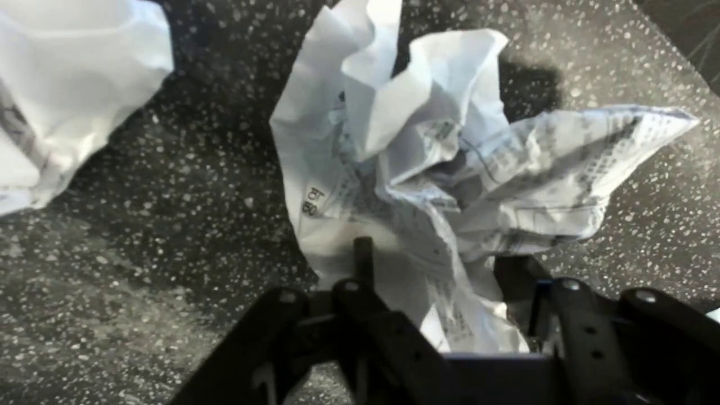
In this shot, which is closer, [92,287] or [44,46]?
[44,46]

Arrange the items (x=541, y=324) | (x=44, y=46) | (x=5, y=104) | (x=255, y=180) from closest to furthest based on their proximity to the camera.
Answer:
(x=44, y=46) → (x=5, y=104) → (x=541, y=324) → (x=255, y=180)

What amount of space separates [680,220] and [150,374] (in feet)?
0.832

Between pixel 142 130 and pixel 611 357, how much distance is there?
0.152m

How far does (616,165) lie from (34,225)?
20.3cm

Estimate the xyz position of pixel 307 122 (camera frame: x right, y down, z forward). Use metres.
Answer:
(-0.019, -0.028, 0.140)

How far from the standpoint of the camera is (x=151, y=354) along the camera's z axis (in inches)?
7.46

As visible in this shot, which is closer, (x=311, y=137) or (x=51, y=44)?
(x=51, y=44)

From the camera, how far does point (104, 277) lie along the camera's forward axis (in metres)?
0.169

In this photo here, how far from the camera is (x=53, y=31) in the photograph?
0.082 metres

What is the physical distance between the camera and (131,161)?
0.148 metres

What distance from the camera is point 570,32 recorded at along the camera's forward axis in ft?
0.469

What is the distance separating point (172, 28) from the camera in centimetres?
13.0

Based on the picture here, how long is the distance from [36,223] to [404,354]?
0.492 ft

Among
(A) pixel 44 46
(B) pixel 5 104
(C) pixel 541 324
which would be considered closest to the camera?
(A) pixel 44 46

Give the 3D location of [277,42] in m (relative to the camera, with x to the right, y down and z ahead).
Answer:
(-0.028, -0.053, 0.135)

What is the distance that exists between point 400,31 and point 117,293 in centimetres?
15.3

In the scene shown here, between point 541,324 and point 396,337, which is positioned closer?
point 396,337

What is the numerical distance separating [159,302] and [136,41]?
0.119 meters

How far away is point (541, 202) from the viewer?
5.30 inches

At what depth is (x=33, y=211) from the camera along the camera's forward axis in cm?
15.3

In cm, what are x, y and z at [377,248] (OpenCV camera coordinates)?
(0.6, 1.6, 15.1)

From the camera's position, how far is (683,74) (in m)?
0.154
